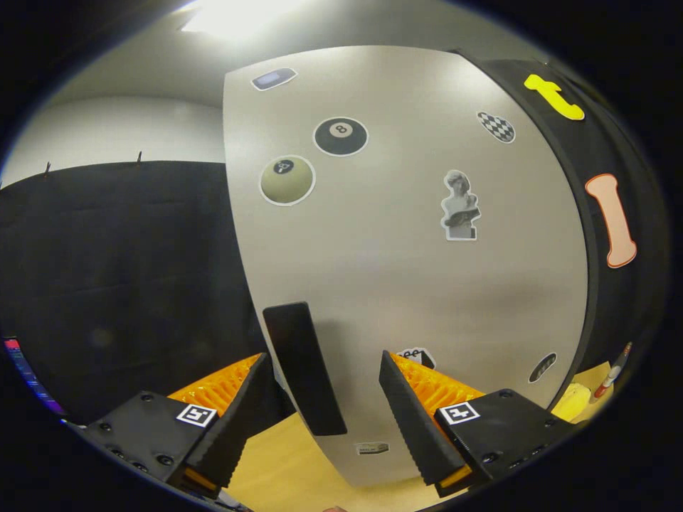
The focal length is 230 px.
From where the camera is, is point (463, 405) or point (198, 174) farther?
point (198, 174)

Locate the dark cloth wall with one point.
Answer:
[116, 284]

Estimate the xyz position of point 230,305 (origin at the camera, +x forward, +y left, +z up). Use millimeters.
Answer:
(822, 435, -220)

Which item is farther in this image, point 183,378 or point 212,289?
point 212,289

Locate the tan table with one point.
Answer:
(287, 469)

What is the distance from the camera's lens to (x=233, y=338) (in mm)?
782

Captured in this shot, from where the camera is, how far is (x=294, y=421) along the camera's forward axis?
0.54m

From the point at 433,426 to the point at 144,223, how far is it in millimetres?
977

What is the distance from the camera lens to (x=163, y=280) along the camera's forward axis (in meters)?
0.64

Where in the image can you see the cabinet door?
(393, 284)

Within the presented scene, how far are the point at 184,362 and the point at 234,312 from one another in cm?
31.0

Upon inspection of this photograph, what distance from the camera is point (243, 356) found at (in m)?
0.78

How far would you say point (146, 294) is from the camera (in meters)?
0.57

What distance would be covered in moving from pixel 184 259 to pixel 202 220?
21.3 centimetres

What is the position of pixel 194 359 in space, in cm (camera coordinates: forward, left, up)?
(62.4, 51.4, -41.5)

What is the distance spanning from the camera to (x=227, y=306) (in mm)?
814

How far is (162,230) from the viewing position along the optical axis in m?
0.69

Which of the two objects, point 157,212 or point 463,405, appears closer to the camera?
point 463,405

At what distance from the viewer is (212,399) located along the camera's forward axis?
76 mm

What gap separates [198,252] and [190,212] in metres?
0.21
